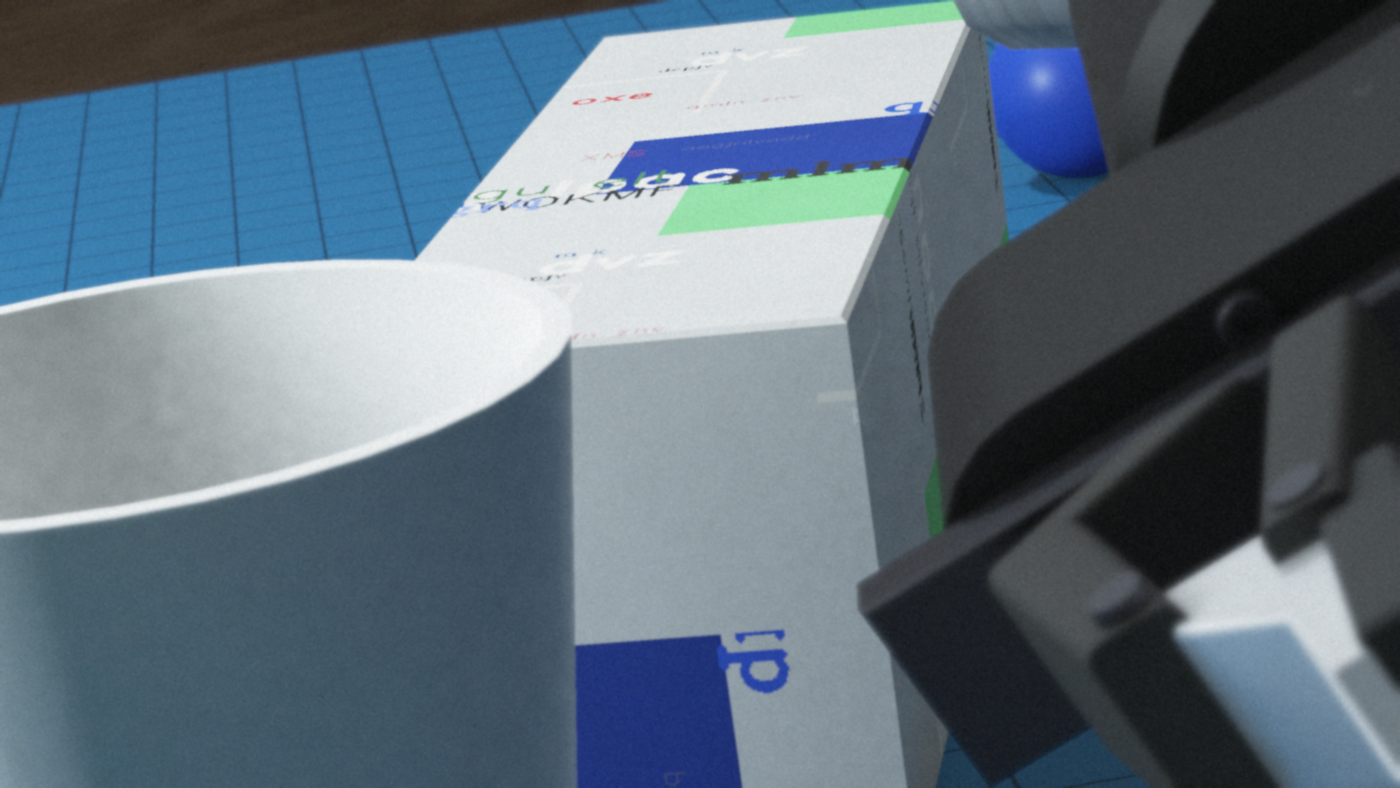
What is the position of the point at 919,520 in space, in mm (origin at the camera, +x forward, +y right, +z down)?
(526, 30, 17)

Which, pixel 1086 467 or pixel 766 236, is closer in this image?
pixel 1086 467

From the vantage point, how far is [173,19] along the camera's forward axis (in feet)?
10.05

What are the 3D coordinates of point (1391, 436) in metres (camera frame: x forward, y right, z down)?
(0.281, 0.051, 0.003)

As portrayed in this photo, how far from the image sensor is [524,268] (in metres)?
0.52

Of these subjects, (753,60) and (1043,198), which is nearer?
(753,60)

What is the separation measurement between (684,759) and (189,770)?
0.15 meters

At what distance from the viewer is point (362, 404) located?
42.0 cm

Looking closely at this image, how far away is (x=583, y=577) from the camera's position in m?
0.49

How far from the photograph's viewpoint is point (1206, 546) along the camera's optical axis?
0.965 ft

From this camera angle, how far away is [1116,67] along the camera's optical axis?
34.2 cm

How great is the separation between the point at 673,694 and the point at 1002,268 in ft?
0.56

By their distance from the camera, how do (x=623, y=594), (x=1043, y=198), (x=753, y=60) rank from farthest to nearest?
1. (x=1043, y=198)
2. (x=753, y=60)
3. (x=623, y=594)

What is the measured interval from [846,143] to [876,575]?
26.8 cm

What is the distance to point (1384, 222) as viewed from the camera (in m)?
0.29

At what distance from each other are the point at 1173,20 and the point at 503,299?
96 millimetres

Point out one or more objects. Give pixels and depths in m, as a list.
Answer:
- box [750,375]: 0.478 m

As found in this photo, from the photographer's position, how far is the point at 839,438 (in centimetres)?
47.9
